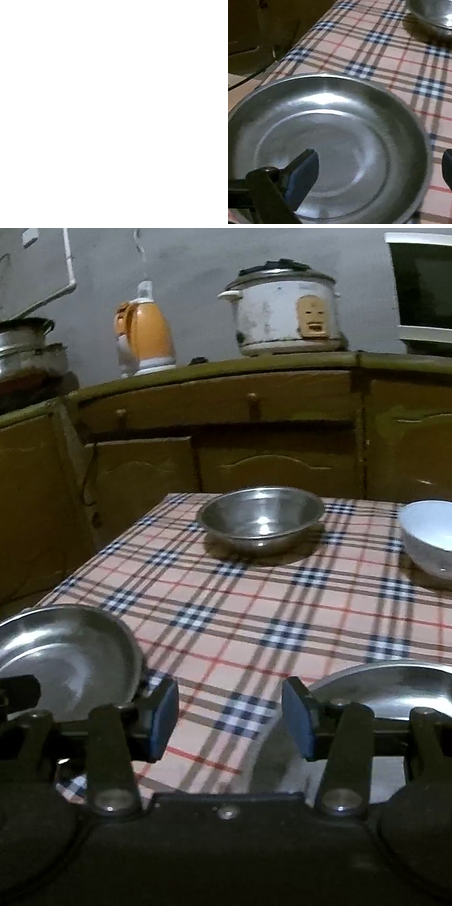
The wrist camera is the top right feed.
1. Which is at less depth: the spot at x=434, y=111 or the spot at x=316, y=213?
It's the spot at x=316, y=213.
2. Range to the spot at x=352, y=118? Roughly is fine.
Roughly 32 centimetres.
3. Which one is deeper in the image, the spot at x=310, y=146 or the spot at x=338, y=70?
I think the spot at x=338, y=70.
4. Is the spot at x=426, y=215 further back in the scene than the spot at x=277, y=216?
Yep.
5. distance from the spot at x=310, y=146 to the spot at x=316, y=213? Roughly is fine.
It comes to 8 centimetres.
6. Estimate the distance that separates the spot at x=434, y=111 and the spot at x=352, y=118. Roughly is fine.
They're about 10 centimetres apart.
7. Between the spot at x=338, y=70 and the spot at x=426, y=215, what's the distance? Roughly is fine.
It's about 23 centimetres.
